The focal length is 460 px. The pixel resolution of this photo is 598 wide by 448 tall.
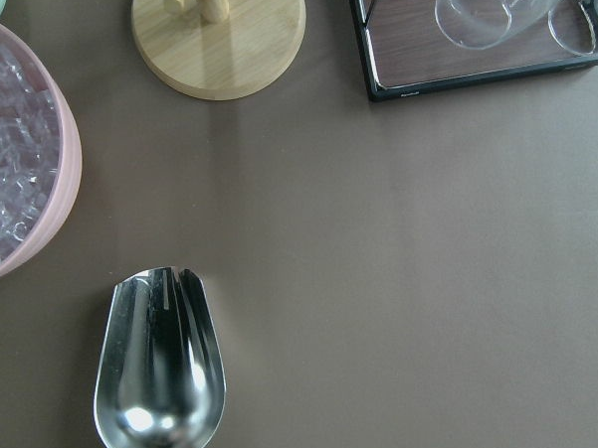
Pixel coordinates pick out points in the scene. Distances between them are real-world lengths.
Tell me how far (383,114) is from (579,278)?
0.22 meters

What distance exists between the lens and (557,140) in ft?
1.33

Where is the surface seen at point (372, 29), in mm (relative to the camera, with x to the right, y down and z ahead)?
(66, -174, 409)

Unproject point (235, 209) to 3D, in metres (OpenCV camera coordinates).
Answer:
(-0.055, -0.013, 0.398)

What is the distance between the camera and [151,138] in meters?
0.40

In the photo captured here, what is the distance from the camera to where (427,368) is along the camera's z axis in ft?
1.27

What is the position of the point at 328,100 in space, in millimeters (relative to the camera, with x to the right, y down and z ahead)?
(27, -110, 409)

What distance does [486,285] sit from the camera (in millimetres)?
394

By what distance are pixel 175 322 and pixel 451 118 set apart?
293mm

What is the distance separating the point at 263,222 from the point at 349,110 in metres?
0.12

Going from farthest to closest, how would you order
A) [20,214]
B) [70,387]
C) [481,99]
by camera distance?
1. [481,99]
2. [70,387]
3. [20,214]

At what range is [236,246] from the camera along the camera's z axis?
395 millimetres

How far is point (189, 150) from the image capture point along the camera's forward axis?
15.87 inches

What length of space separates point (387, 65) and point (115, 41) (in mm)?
243

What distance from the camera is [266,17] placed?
40.6 centimetres

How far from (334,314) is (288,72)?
21.8cm

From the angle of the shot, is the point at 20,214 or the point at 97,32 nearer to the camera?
the point at 20,214

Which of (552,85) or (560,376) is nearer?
(560,376)

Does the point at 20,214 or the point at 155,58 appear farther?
the point at 155,58

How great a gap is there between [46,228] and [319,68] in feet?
0.84

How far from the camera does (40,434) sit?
1.239 ft

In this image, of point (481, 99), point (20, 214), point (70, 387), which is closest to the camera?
point (20, 214)

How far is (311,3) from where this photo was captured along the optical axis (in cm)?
41.8
